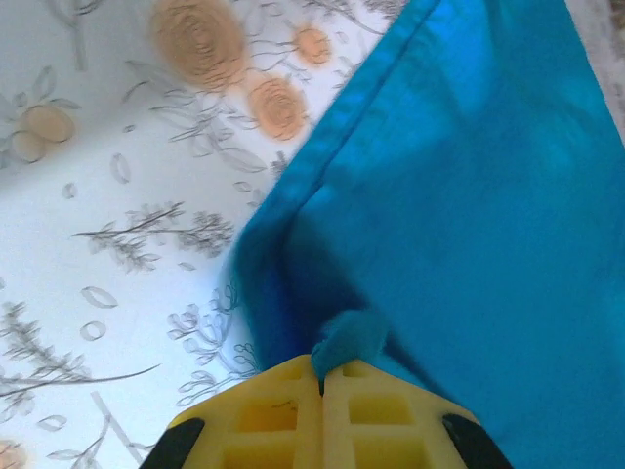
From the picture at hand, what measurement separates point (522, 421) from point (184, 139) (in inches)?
10.36

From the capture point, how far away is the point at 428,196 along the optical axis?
20.8 cm

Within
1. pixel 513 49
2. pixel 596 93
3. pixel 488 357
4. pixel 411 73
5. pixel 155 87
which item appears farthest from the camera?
pixel 596 93

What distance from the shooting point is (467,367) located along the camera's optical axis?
0.723 feet

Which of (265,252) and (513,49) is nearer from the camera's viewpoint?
(265,252)

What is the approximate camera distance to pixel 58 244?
0.123 m

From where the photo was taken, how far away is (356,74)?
19.7 centimetres

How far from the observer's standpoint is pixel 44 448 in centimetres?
12.1

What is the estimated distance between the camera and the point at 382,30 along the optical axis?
211mm

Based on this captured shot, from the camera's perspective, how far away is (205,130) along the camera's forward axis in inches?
5.97

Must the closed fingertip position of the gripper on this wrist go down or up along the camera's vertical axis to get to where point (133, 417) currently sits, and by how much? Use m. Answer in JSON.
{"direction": "down", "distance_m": 0.032}

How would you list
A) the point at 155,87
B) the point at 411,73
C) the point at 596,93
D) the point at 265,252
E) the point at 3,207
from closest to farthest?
the point at 3,207 → the point at 155,87 → the point at 265,252 → the point at 411,73 → the point at 596,93

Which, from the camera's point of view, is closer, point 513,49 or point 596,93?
point 513,49

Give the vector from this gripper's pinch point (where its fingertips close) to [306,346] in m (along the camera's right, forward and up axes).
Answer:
(-0.006, 0.070, -0.014)

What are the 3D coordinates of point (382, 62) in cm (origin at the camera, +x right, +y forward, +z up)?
(3.6, 20.2, 9.2)

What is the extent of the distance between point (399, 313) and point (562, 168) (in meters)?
0.183

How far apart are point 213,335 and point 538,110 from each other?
0.863ft

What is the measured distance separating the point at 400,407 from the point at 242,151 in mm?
123

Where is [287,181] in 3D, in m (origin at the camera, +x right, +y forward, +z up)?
(-0.013, 0.171, 0.024)

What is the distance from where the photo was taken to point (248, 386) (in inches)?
2.94

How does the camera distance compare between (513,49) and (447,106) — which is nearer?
(447,106)

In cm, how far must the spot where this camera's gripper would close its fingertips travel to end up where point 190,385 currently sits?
7.9

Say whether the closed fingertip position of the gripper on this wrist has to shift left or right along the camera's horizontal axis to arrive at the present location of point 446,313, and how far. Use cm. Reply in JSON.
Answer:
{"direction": "right", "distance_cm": 7.2}

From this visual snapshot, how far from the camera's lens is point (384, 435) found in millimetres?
59

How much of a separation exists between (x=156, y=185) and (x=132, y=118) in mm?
25

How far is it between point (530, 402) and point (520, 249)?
10.1cm

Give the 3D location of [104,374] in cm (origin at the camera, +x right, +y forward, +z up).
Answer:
(-7.3, 13.1, -4.8)
